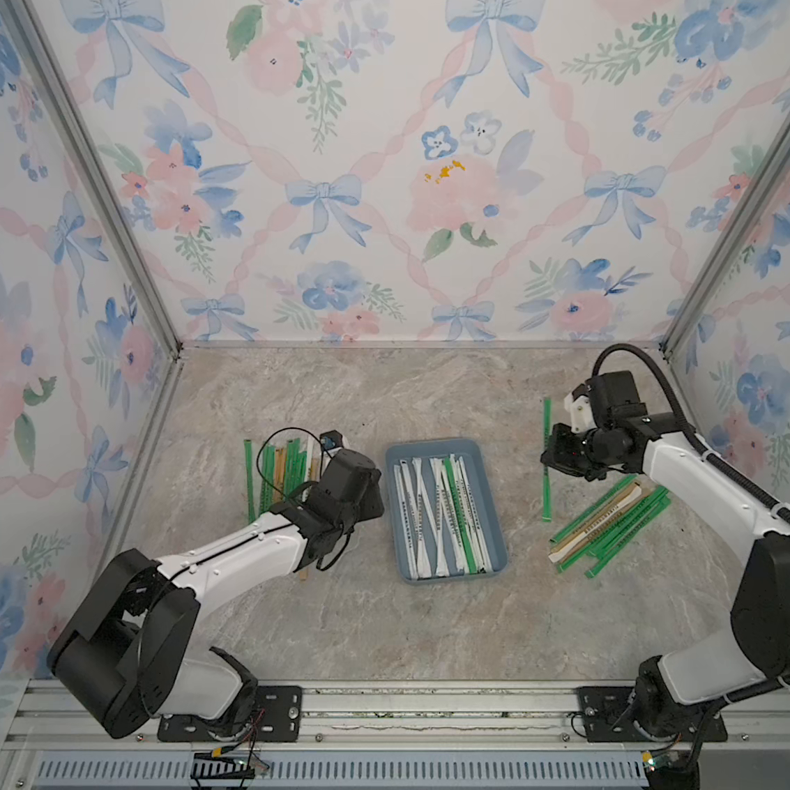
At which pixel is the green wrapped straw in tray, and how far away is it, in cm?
(448, 466), 102.0 cm
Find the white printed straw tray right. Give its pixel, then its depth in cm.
(484, 564), 89.7 cm
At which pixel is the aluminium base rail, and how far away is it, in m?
(520, 726), 0.753 m
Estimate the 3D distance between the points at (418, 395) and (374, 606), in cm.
45.9
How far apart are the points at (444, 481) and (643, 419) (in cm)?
42.1
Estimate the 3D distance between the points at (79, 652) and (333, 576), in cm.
48.6
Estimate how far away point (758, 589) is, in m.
0.461
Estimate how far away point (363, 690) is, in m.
0.794
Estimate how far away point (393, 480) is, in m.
1.005
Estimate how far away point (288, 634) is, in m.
0.833
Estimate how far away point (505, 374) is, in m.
1.187
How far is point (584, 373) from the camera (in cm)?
119.4
